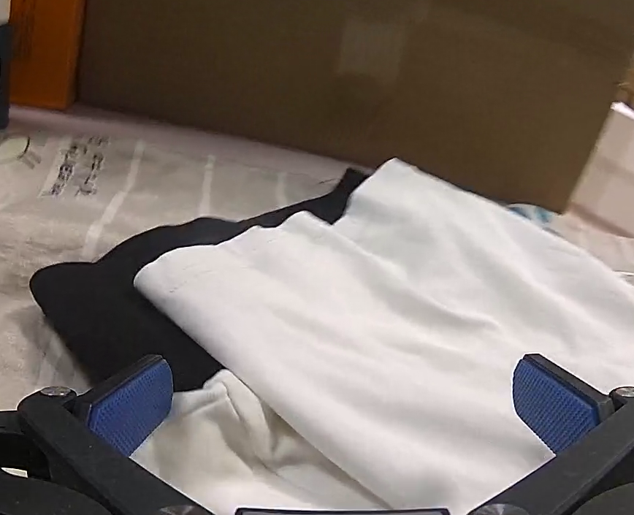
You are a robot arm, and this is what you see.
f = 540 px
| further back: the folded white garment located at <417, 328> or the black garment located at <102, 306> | folded white garment |
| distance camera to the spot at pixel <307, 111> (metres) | 0.381 |
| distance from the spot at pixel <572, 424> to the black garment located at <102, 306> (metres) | 0.155 |
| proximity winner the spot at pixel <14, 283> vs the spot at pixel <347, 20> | spot at pixel <14, 283> |
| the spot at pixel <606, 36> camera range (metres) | 0.337 |
